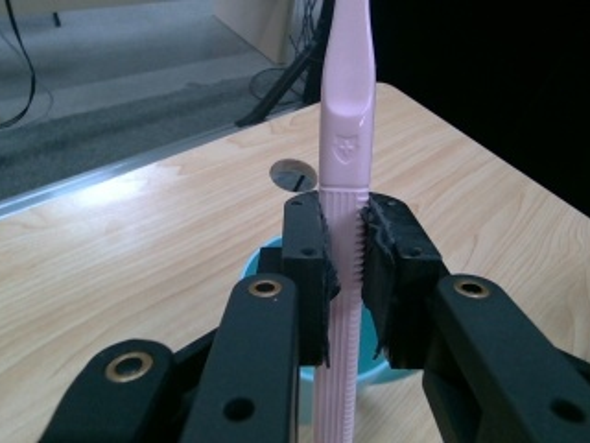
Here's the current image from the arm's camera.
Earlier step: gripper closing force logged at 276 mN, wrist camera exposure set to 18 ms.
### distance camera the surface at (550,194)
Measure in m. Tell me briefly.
Estimated at 0.493 meters.

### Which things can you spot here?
I can spot a black two-jaw gripper, a pink ridged handle, a blue-green container, a wooden-looking table with a round metallic cover, a grey floor and some black cables.

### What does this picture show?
It shows a black gripper holding a pink, ridged plastic handle upright over a light wood-grain table.

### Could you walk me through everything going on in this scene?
A black gripper is holding a pink plastic item with a ridged handle, which looks like a toothbrush, upright above a light wood-grain table. A blue-green round container sits behind the gripper, and a round metallic cover is set into the tabletop. Beyond the table there is a grey floor with some black cables, and a very dark area on the right.

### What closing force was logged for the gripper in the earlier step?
The logged closing force was 276 mN.

